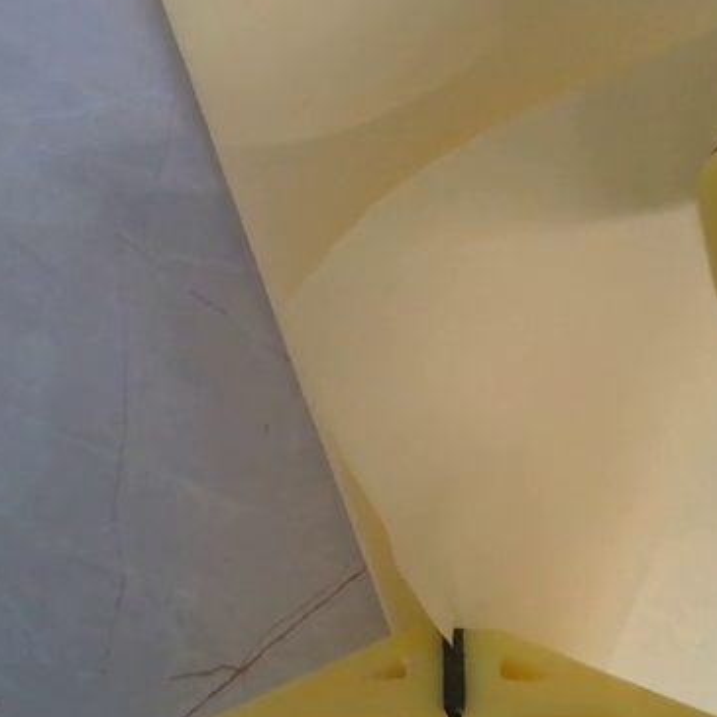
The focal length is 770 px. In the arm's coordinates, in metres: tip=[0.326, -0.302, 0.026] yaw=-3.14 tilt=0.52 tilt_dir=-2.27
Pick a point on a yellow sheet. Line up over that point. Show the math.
Yellow sheet: pixel (588, 470)
Spot straight below the gripper: (436, 650)
Gap right in the picture ≈ 0.021 m
Gap up in the picture ≈ 0.022 m
Picture right, in the arm's axes = (cos(yaw), sin(yaw)) = (cos(-3.14), sin(-3.14)) = (-1.000, -0.002)
Picture up, in the arm's axes = (-sin(yaw), cos(yaw)) = (0.002, -1.000)
Move = gap right * picture right + gap up * picture up = 0.021 * (-1.000, -0.002) + 0.022 * (0.002, -1.000) = (-0.021, -0.022) m
Target = tip + move = (0.326, -0.302) + (-0.021, -0.022) = (0.305, -0.324) m
Distance to move = sqrt((-0.021)^2 + (-0.022)^2) = 0.030 m
Lined up to begin with (within 0.02 m)? 0.030 >= 0.02, so no
